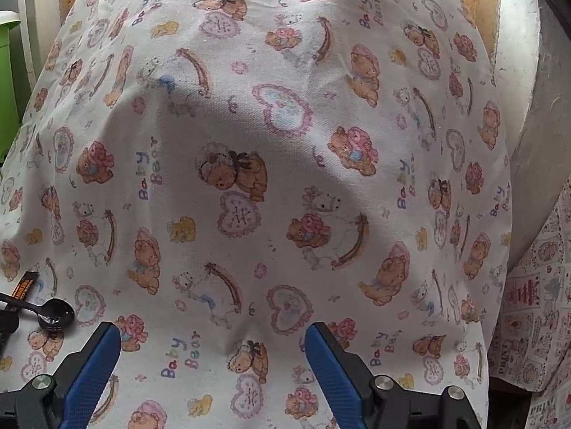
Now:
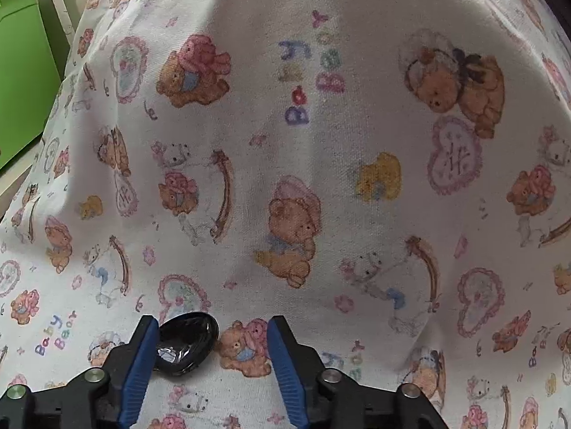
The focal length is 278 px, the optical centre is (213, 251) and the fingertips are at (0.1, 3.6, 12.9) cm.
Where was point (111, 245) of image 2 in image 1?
[46, 264]
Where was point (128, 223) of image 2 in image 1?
[57, 249]
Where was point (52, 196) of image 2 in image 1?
[8, 225]
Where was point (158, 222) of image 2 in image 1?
[76, 250]
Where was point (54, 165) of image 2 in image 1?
[9, 200]
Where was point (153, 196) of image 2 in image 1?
[73, 233]
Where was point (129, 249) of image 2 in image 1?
[57, 267]
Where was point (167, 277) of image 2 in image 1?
[80, 287]
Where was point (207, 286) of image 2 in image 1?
[104, 292]
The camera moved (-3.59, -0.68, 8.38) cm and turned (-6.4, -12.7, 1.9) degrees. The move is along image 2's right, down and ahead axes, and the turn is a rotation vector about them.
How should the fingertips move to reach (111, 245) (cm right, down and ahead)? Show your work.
In image 1: (46, 264)
Lens distortion: too large to triangulate
Depth by eye ≈ 17.6 cm
Right of the camera ≈ -6.8 cm
Down from the camera ≈ -0.3 cm
From the fingertips = (right, down, depth) − fingertips = (-6.8, -0.3, 17.6) − (0.1, 3.6, 12.9) = (-6.9, -3.9, 4.7) cm
Between the fingers? no
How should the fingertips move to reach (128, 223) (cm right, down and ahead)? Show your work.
In image 1: (57, 249)
Lens distortion: too large to triangulate
Depth by eye ≈ 16.2 cm
Right of the camera ≈ -5.1 cm
Down from the camera ≈ -1.7 cm
From the fingertips = (right, down, depth) − fingertips = (-5.1, -1.7, 16.2) − (0.1, 3.6, 12.9) = (-5.2, -5.3, 3.3) cm
Between the fingers? no
